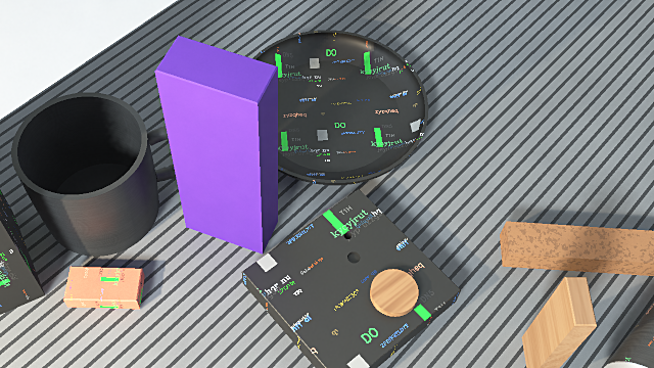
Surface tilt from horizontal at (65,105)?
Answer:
89°
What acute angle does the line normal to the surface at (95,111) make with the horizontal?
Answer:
0°
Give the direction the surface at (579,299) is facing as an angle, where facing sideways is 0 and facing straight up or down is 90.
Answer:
90°
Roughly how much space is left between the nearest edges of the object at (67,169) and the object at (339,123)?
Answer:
41 mm
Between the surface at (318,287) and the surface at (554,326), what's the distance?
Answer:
160 mm
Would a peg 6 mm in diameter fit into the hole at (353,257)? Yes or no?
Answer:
yes
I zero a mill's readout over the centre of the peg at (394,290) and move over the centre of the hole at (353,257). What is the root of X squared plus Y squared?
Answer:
39 mm
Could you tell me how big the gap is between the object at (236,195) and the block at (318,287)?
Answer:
9 mm
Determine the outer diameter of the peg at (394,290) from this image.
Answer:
33 mm
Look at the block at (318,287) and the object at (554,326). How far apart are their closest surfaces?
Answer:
52 mm
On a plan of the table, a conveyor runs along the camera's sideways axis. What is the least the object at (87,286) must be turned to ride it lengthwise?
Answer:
0°
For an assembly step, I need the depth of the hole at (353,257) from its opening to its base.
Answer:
3 mm
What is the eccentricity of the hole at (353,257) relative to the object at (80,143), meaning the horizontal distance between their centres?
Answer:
195 mm
